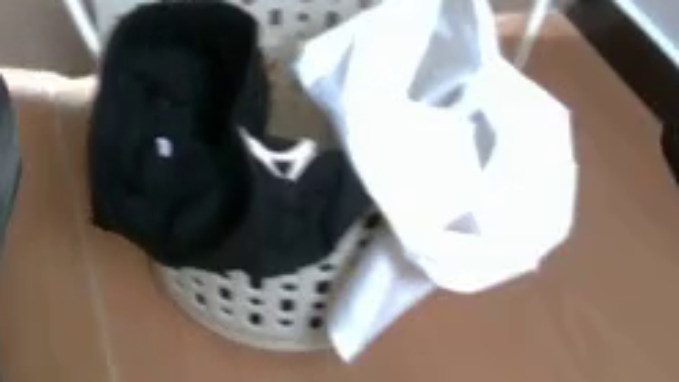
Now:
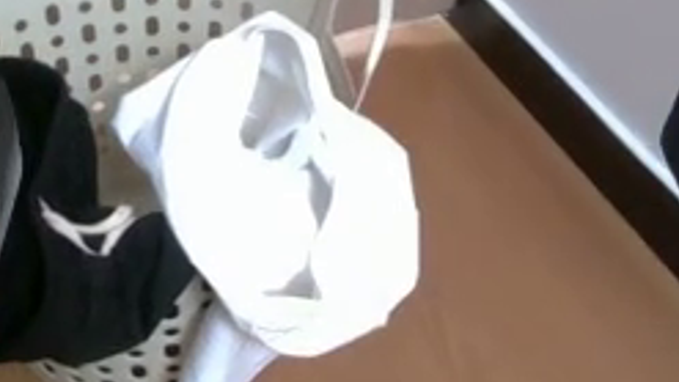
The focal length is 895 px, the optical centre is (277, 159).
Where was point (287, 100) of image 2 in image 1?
[453, 57]
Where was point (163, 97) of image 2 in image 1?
[347, 43]
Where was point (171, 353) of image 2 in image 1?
[321, 289]
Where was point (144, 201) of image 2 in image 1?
[324, 139]
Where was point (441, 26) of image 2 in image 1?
[558, 20]
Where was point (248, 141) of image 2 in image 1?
[414, 93]
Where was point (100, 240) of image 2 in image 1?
[288, 167]
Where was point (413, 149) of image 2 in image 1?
hidden
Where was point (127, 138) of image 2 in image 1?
[310, 81]
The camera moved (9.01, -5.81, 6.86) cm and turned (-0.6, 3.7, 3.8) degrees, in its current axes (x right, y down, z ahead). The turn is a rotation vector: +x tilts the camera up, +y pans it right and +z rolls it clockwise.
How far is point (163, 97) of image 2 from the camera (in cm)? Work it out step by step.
In image 1: (347, 43)
Lens distortion: small
Without the rotation = (347, 43) rotated by (0.6, -3.7, -3.8) degrees = (281, 31)
Shift in x = 281 − 163 = 118 px
Pixels from centre = 281 − 277 = 4 px
Depth = (focal length × move right − pixels from centre × move ahead) ÷ shift = (895 × 9.01 − 4 × 6.86) ÷ 118 = (8063.95 − 27.44) ÷ 118 = 8036.51 ÷ 118 = 68.1 cm
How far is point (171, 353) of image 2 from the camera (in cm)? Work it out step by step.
In image 1: (321, 289)
Lens distortion: small
Without the rotation = (321, 289) rotated by (0.6, -3.7, -3.8) degrees = (271, 278)
Shift in x = 271 − 171 = 100 px
Pixels from centre = 271 − 277 = -6 px
Depth = (focal length × move right − pixels from centre × move ahead) ÷ shift = (895 × 9.01 − (-6) × 6.86) ÷ 100 = (8063.95 − (-41.16)) ÷ 100 = 8105.11 ÷ 100 = 81.1 cm
